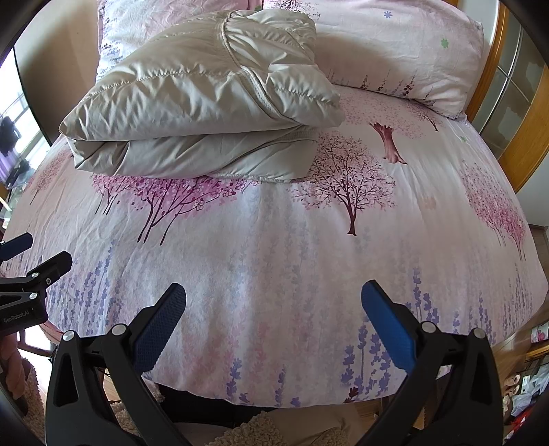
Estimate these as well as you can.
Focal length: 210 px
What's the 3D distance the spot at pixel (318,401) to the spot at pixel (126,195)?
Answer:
Approximately 0.284 m
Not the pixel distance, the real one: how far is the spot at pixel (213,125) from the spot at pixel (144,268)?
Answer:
Approximately 0.135 m
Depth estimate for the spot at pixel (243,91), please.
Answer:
Approximately 0.130 m
